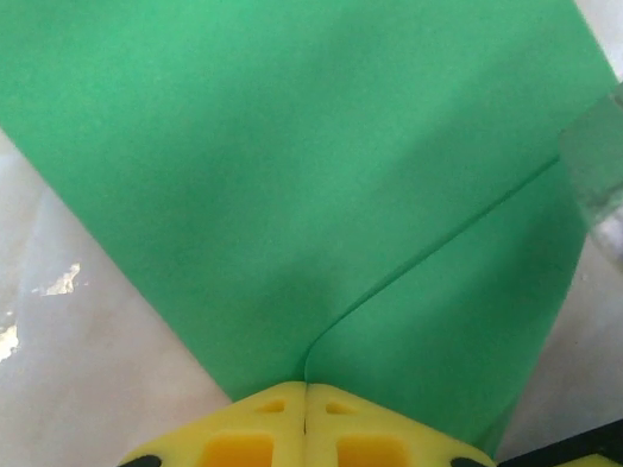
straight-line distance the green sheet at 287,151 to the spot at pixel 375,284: 32 mm
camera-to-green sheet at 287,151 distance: 87 mm
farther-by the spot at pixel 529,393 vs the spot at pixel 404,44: 22 mm
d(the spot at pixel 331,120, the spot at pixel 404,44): 21 mm
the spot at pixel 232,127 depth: 83 mm
